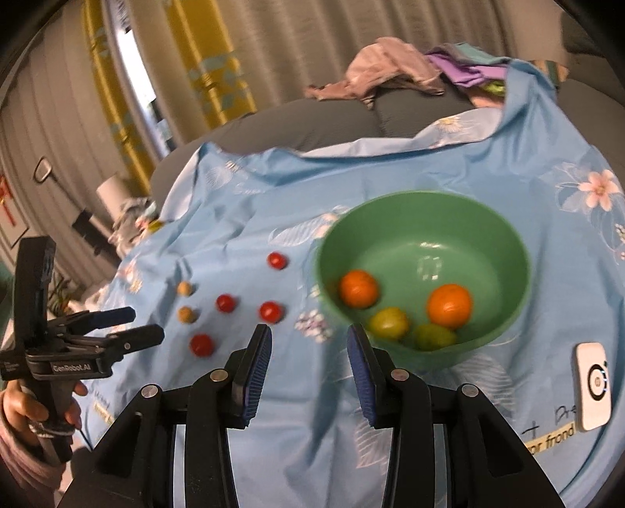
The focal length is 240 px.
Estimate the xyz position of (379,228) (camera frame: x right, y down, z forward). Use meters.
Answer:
(0.082, -0.048, 0.282)

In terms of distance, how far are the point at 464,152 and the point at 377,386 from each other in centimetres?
51.0

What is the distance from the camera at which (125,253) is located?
2.213ft

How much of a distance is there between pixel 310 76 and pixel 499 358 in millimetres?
1088

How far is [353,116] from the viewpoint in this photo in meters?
0.515

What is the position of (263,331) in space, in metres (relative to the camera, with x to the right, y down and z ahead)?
(-0.022, 0.030, 0.108)

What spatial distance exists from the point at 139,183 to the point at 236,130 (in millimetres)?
885

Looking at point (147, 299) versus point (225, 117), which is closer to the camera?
point (147, 299)

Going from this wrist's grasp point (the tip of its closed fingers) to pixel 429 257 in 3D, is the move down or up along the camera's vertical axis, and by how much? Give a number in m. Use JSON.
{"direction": "up", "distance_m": 0.049}

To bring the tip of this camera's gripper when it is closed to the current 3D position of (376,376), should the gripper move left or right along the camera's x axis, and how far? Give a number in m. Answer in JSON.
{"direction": "right", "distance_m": 0.022}

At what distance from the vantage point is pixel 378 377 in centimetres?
7.6

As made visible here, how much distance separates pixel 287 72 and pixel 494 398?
45.10 inches

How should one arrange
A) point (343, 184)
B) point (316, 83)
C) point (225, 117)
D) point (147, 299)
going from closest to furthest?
point (147, 299)
point (343, 184)
point (316, 83)
point (225, 117)

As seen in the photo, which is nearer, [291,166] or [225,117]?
[291,166]

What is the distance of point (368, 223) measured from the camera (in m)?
0.275

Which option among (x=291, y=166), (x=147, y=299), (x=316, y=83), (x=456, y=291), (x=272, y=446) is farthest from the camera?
(x=316, y=83)

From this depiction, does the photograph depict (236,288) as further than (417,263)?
Yes

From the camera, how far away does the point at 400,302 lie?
0.245 m

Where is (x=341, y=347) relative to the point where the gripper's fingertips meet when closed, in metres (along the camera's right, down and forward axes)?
(0.028, 0.040, 0.094)

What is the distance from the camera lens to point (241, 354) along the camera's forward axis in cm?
9.2

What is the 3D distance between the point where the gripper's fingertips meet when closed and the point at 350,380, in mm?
104

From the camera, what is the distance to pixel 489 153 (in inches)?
15.03

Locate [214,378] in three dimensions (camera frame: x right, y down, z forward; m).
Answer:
(-0.034, 0.039, 0.073)

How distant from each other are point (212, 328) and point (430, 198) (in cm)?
32.6

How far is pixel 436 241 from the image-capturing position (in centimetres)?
27.0

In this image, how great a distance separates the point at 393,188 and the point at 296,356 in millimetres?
347

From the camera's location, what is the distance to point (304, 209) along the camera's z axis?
454mm
